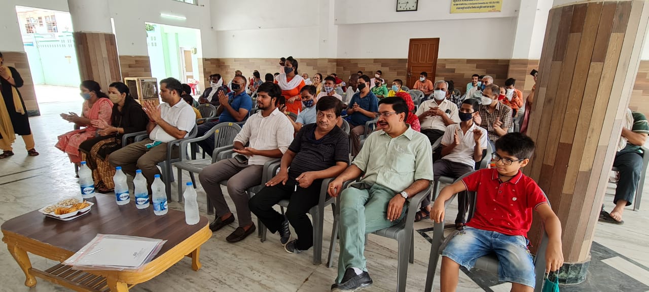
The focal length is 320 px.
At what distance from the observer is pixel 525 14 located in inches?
302

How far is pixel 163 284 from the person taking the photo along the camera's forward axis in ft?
6.64

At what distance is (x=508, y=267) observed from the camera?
155 centimetres

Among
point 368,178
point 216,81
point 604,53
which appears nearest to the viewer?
point 604,53

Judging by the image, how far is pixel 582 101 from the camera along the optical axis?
1724 millimetres

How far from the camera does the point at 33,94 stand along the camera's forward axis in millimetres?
7609

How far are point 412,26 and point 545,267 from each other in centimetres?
908

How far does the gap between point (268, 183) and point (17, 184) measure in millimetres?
3312

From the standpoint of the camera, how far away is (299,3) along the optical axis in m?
10.4

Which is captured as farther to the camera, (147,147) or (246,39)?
(246,39)

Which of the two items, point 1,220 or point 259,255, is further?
point 1,220

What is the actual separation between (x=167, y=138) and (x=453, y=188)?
2647 mm

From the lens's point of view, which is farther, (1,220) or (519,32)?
(519,32)

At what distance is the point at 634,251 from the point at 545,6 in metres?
7.25

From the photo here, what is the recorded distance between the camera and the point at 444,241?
70.3 inches

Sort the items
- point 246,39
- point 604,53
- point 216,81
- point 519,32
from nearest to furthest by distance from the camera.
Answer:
point 604,53, point 216,81, point 519,32, point 246,39

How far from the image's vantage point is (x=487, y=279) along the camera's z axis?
81.8 inches

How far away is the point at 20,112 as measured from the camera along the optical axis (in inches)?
180

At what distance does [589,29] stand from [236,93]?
360cm

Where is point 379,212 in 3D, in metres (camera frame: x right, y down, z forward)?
(0.34, 0.41, 1.96)

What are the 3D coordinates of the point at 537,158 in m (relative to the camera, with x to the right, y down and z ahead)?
(1.31, 0.08, 1.95)

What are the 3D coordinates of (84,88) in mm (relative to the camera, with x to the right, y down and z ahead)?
(-2647, -636, 3486)

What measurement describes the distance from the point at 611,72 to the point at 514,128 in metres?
3.14
